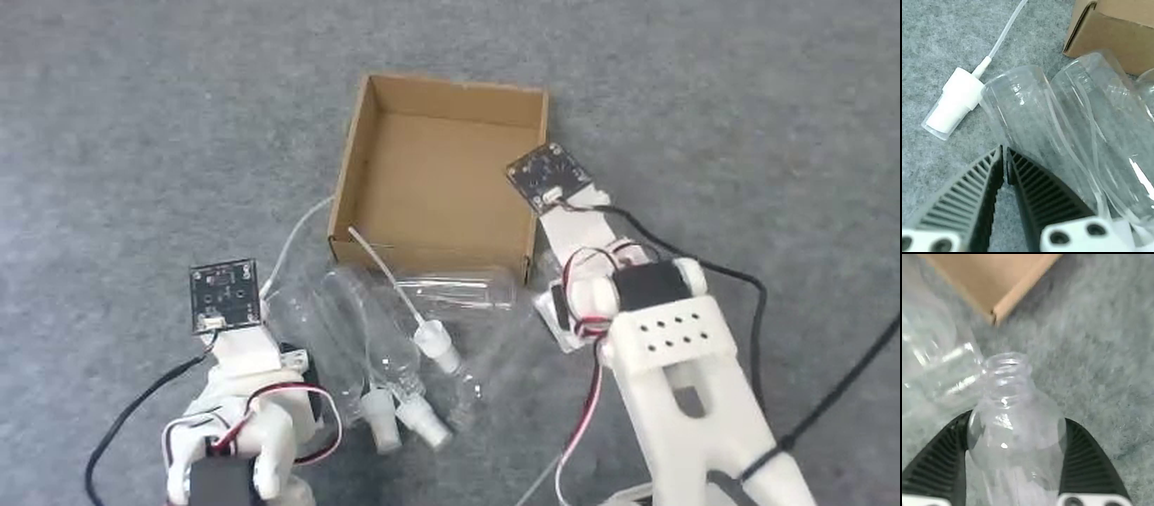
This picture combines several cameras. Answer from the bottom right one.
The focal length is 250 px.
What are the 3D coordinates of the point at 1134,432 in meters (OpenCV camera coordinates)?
(0.078, 0.039, 0.186)

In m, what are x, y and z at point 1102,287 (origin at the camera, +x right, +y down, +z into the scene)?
(0.050, -0.062, 0.170)

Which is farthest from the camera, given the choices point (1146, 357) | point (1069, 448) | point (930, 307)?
point (1146, 357)

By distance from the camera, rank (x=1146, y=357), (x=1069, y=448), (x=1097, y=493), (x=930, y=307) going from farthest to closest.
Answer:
1. (x=1146, y=357)
2. (x=930, y=307)
3. (x=1069, y=448)
4. (x=1097, y=493)

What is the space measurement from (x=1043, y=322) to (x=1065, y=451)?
0.297 ft

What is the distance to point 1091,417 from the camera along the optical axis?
0.589ft

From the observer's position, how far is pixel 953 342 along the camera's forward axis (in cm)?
15.8

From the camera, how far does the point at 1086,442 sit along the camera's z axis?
0.112 m

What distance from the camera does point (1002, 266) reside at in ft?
0.514

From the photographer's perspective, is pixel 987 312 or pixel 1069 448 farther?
pixel 987 312

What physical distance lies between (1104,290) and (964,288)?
9.3 cm

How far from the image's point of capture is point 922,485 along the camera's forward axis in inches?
3.18

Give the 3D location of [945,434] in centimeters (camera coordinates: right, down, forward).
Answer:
(-3.7, 2.4, 10.9)

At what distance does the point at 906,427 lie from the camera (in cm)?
16.0

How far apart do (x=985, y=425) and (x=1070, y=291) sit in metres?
0.107

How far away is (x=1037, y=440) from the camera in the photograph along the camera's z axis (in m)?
0.114

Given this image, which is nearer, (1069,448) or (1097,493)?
(1097,493)

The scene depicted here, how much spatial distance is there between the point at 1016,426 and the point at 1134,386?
10.7 centimetres

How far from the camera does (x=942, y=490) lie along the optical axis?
8.1 centimetres

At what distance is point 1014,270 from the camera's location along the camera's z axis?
15.8cm

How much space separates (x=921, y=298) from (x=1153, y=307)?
0.510ft

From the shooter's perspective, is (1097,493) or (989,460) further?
(989,460)

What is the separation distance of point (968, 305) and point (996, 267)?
1.16 inches
